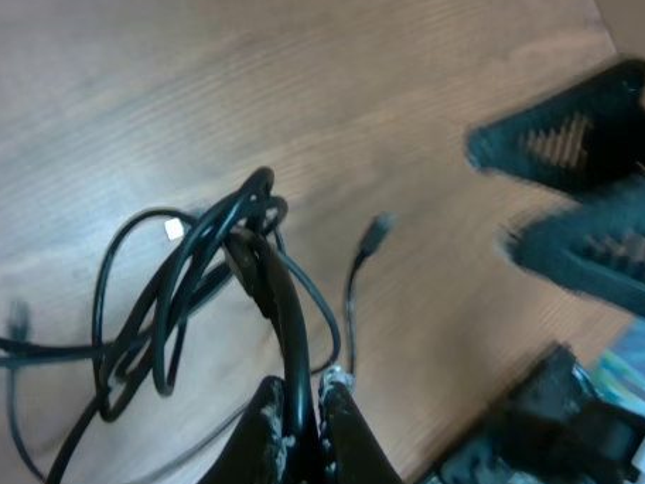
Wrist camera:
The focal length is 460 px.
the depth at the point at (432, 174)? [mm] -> 550 mm
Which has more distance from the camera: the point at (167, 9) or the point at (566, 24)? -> the point at (566, 24)
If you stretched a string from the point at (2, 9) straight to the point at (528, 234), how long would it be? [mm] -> 451 mm
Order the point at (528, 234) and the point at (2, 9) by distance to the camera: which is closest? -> the point at (528, 234)
